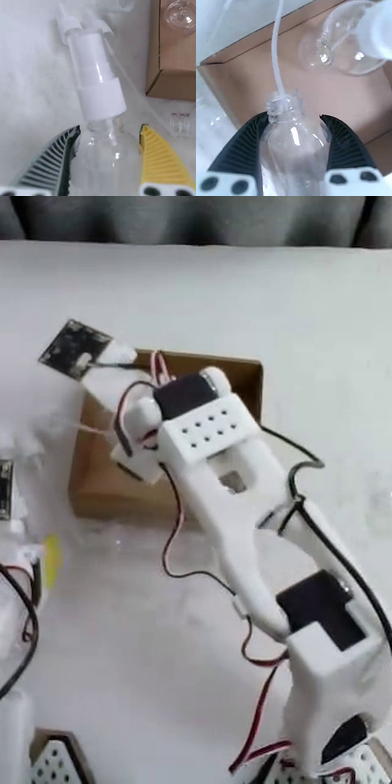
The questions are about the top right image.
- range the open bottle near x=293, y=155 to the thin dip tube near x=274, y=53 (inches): 4.2
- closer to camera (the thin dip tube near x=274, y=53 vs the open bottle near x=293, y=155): open bottle
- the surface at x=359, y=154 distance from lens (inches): 3.6
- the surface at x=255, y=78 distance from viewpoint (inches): 7.2
